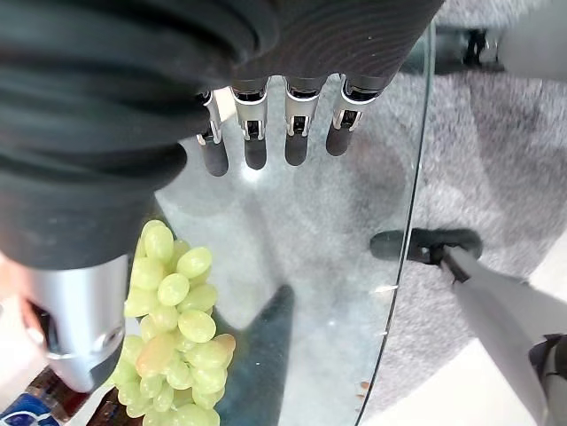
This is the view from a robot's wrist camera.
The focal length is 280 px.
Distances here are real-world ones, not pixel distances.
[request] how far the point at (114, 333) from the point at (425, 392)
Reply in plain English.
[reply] The point at (114, 333) and the point at (425, 392) sit about 38.5 inches from each other.
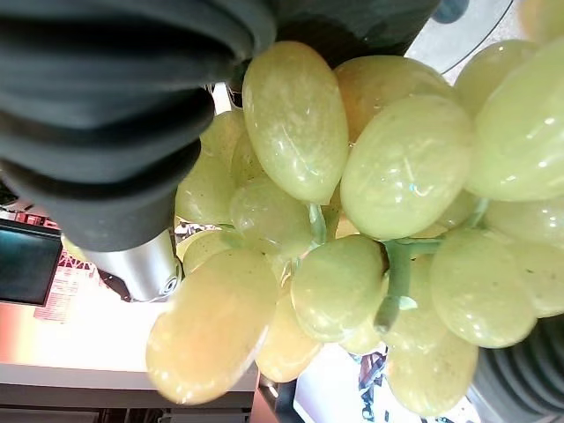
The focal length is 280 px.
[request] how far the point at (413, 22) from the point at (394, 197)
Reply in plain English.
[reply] The point at (413, 22) and the point at (394, 197) sit about 1.7 inches from each other.
